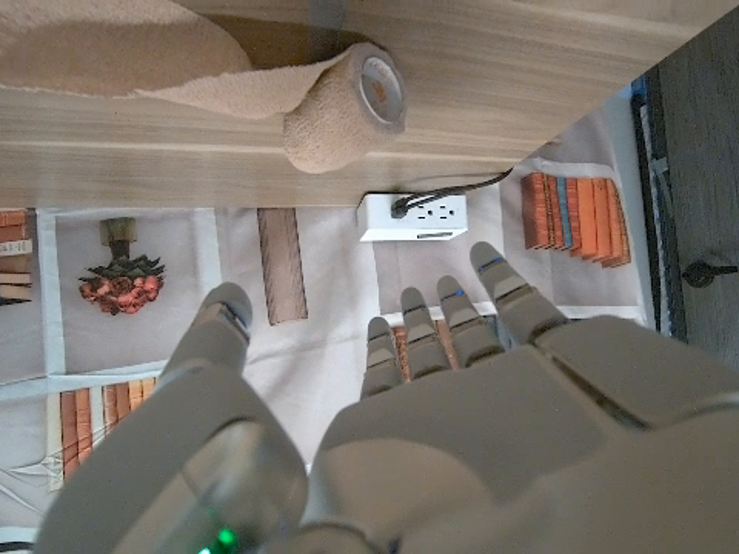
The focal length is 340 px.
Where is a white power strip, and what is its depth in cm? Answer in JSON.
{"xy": [436, 222], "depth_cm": 45.3}
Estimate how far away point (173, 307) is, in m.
0.448
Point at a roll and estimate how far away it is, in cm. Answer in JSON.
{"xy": [344, 122], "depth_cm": 19.3}
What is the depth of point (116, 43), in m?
0.165
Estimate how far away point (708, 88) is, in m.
1.235
